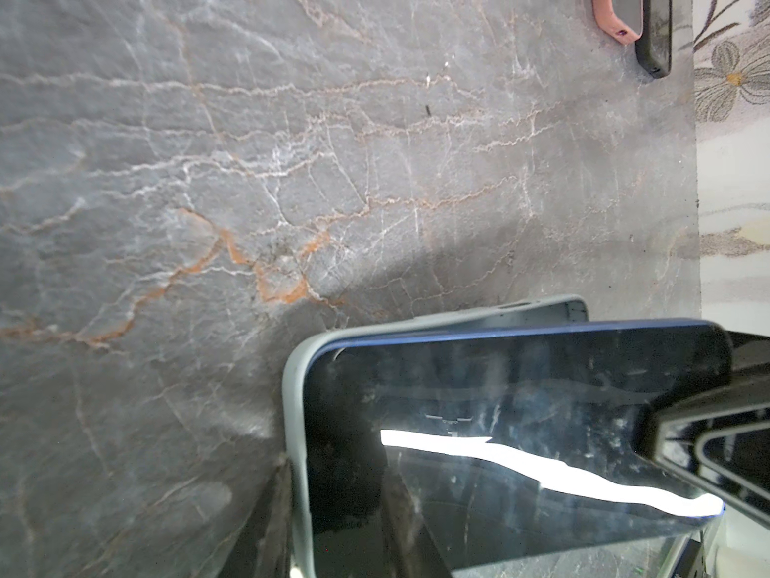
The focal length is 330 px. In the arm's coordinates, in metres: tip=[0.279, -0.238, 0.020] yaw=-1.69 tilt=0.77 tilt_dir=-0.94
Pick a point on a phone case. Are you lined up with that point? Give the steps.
Phone case: pixel (612, 25)
Where the gripper would land if lowered vertically: (335, 484)
Offset right in the image ≈ 0.249 m
Offset up in the image ≈ 0.239 m
Image right, in the arm's axes = (cos(yaw), sin(yaw)) = (cos(-1.69), sin(-1.69)) = (-0.119, -0.993)
Image up, in the arm's axes = (-sin(yaw), cos(yaw)) = (0.993, -0.119)
Move = offset right * image right + offset up * image up = 0.249 * (-0.119, -0.993) + 0.239 * (0.993, -0.119) = (0.208, -0.276) m
New position = tip + move = (0.279, -0.238) + (0.208, -0.276) = (0.487, -0.514) m
Distance to move = sqrt(0.208^2 + (-0.276)^2) = 0.346 m
Lined up (within 0.02 m)? 0.346 >= 0.02, so no
